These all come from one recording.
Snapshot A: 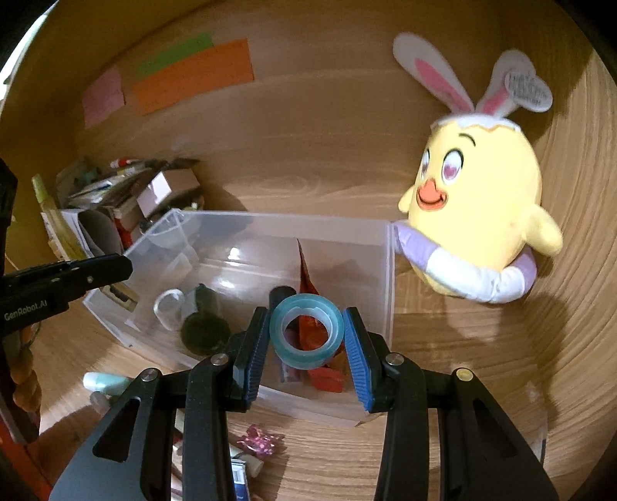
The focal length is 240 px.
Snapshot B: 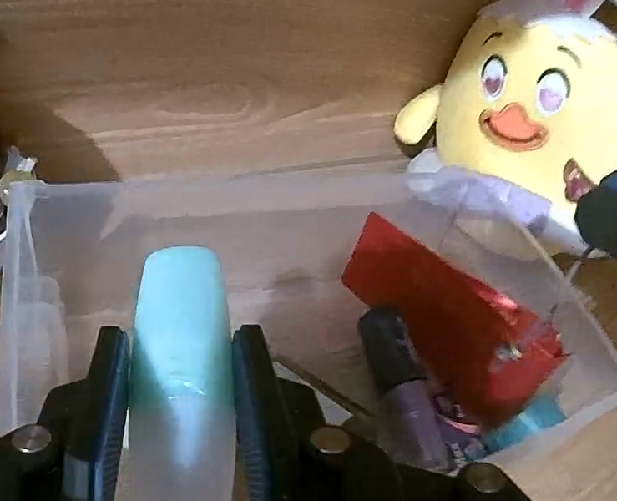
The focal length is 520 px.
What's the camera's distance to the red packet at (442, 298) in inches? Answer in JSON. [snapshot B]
{"value_in": 10.4}
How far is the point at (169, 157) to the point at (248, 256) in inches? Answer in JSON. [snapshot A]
{"value_in": 8.8}
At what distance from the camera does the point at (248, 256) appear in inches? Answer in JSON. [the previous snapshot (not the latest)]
{"value_in": 10.8}
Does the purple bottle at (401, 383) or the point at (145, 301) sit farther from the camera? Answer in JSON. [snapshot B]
{"value": "purple bottle at (401, 383)"}
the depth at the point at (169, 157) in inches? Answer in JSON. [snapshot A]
{"value_in": 12.4}
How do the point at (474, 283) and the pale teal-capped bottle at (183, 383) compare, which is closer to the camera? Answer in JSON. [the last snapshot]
{"value": "pale teal-capped bottle at (183, 383)"}
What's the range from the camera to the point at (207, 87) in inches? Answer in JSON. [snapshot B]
{"value_in": 12.2}
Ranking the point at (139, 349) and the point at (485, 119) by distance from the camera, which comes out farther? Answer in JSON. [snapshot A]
{"value": "point at (139, 349)"}
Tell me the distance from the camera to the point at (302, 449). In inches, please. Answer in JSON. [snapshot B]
{"value_in": 3.2}
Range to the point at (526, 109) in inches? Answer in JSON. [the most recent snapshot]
{"value_in": 11.8}
